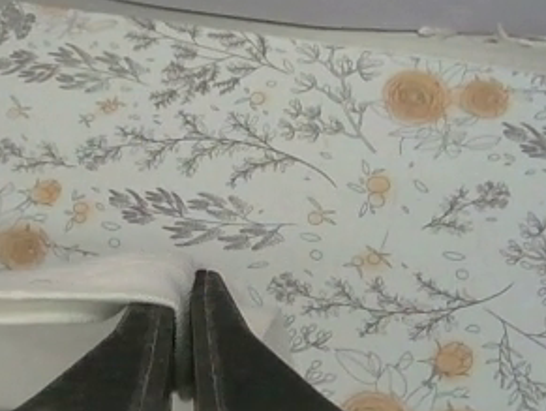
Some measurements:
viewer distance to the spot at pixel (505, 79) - 468 millimeters
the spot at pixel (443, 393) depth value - 387 millimeters
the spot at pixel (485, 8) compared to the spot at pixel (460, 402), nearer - the spot at pixel (460, 402)
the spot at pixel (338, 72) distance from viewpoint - 474 millimeters
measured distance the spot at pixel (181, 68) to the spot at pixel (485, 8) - 197 millimeters
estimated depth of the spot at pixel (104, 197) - 439 millimeters
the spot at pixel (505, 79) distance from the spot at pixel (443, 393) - 199 millimeters
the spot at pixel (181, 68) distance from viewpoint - 478 millimeters
